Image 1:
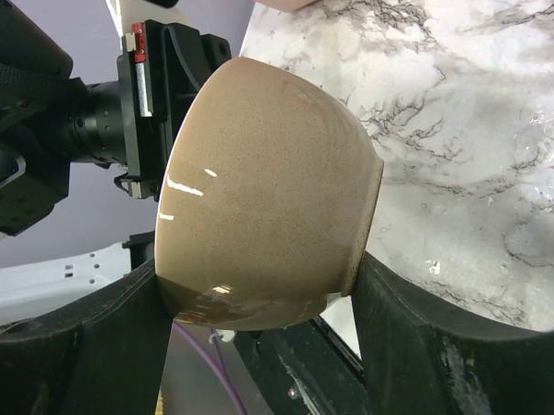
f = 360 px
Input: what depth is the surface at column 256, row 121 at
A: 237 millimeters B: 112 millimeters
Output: B
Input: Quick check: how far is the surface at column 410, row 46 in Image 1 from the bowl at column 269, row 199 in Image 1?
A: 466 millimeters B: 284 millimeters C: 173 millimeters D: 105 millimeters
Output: B
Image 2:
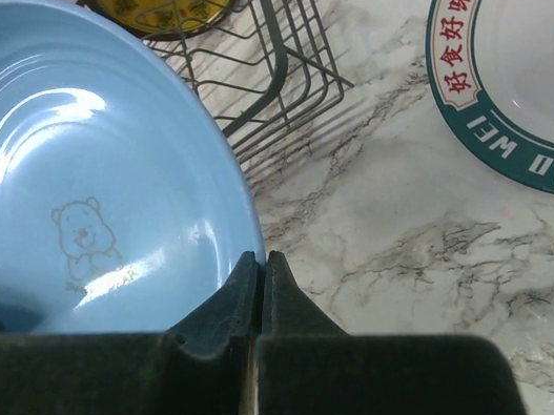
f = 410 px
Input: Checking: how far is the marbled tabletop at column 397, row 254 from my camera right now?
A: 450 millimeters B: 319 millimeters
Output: B
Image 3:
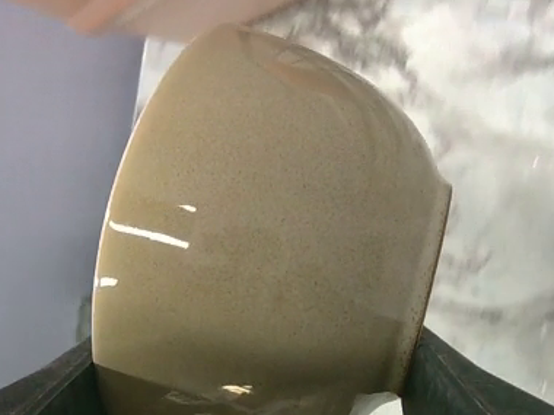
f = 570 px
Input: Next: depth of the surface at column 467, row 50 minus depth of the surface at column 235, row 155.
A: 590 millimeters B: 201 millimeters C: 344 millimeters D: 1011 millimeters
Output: B
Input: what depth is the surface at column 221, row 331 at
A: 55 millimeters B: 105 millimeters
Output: B
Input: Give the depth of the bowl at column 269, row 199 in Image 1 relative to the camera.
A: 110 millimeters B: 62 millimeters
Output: A
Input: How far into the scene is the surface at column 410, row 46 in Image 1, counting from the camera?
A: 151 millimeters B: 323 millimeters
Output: B
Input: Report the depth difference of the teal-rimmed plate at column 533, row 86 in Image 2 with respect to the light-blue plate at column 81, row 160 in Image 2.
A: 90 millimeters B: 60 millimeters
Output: B
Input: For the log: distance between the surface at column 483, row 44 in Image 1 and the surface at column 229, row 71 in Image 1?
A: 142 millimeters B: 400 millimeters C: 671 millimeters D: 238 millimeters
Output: D
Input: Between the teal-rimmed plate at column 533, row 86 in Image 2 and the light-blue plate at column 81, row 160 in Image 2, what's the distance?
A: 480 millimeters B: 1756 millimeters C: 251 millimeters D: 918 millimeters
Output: C
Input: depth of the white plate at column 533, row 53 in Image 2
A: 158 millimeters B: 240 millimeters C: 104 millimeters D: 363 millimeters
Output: B
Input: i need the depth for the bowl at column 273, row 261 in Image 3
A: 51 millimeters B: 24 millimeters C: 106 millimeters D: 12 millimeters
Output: C
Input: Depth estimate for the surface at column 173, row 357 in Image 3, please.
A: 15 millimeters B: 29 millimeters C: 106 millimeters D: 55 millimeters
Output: C
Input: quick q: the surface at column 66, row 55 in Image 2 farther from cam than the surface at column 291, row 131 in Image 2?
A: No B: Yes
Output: A
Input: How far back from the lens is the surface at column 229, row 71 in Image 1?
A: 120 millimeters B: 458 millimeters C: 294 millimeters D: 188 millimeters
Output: A
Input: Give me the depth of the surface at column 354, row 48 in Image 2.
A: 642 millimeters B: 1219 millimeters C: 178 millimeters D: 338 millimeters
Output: D
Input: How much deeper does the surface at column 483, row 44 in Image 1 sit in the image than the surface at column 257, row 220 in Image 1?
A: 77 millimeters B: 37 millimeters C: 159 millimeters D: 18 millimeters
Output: C
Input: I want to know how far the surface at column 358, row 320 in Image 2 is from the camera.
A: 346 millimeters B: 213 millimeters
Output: A
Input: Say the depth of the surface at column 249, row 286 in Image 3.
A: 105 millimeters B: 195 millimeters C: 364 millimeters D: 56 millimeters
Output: A
